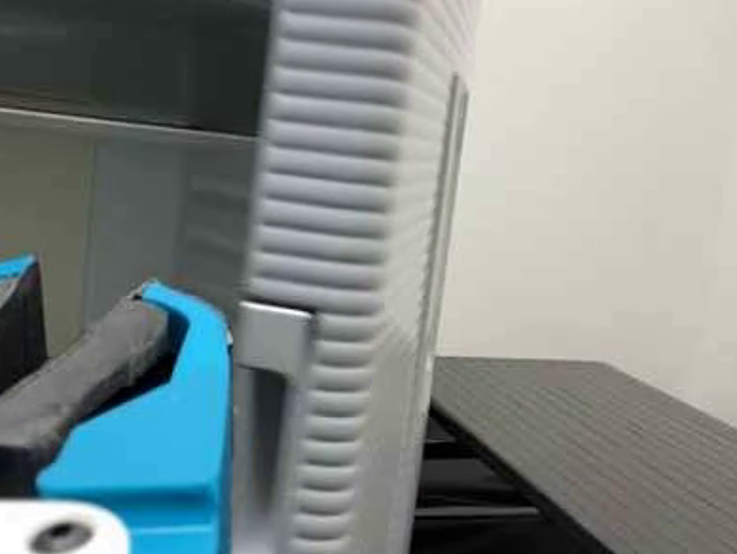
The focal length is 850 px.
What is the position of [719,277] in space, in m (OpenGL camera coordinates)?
(0.511, 0.000, -1.288)

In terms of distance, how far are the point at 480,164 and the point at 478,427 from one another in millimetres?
564

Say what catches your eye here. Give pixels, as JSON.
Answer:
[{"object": "door", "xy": [353, 103]}]

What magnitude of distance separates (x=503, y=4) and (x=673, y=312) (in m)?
0.51

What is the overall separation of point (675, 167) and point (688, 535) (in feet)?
2.61

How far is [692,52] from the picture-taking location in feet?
3.92

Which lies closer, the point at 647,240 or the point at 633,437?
the point at 633,437

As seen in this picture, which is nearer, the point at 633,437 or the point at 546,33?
the point at 633,437

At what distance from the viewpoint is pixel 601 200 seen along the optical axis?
3.885 feet

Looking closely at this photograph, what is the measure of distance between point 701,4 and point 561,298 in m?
0.45

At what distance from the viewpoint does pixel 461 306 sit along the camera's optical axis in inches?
45.22

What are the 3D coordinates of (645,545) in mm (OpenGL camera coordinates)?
(153, -149, -497)

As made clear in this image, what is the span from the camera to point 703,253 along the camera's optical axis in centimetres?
126.1

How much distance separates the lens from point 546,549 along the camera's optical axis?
70.6 cm

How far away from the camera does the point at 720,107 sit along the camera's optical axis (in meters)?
1.22

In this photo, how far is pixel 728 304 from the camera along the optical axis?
1269 mm

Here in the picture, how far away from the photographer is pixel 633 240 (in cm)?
121.3
